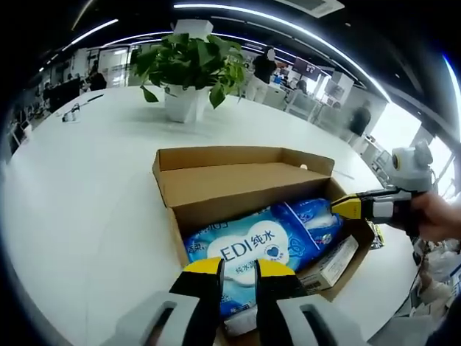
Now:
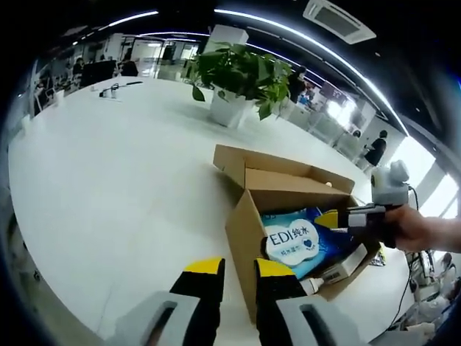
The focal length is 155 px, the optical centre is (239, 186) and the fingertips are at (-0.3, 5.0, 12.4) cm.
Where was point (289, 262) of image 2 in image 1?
[246, 280]
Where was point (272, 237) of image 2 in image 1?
[223, 251]
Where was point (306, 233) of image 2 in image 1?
[270, 239]
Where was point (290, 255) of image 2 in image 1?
[248, 272]
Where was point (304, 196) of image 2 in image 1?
[264, 193]
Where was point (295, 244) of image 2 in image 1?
[255, 256]
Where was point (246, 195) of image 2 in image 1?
[169, 214]
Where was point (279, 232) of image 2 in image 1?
[233, 243]
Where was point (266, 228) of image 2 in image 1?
[215, 242]
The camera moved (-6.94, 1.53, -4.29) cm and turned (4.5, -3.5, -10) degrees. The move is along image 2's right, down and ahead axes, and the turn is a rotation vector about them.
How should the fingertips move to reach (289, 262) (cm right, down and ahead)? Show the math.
Same point in image 1: (246, 280)
Lens distortion: too large to triangulate
Depth: about 18.4 cm
Right of the camera: about 6.7 cm
Down from the camera: about 10.1 cm
Offset = (right, down, depth) - fingertips = (6.7, 10.1, 18.4) - (-0.3, 5.0, 12.4) = (7.0, 5.1, 6.0) cm
Is that point where the fingertips would close? no
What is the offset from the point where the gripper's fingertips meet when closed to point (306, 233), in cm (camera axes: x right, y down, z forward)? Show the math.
Same point in image 1: (270, 239)
Lens distortion: too large to triangulate
Depth: about 22.9 cm
Right of the camera: about 10.9 cm
Down from the camera: about 7.6 cm
Offset = (right, down, depth) - fingertips = (10.9, 7.6, 22.9) - (-0.3, 5.0, 12.4) = (11.2, 2.6, 10.5) cm
Is that point where the fingertips would close? no
